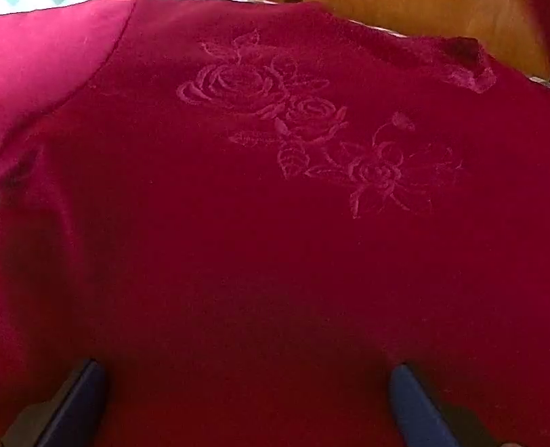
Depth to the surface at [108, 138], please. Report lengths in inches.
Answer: 6.1 inches
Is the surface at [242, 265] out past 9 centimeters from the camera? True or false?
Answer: true
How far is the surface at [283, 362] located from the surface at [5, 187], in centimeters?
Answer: 12.0 centimeters
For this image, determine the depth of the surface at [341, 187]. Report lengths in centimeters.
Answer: 16.3 centimeters
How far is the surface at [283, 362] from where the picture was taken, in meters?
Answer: 0.114 meters
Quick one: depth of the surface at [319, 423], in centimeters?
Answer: 10.4 centimeters
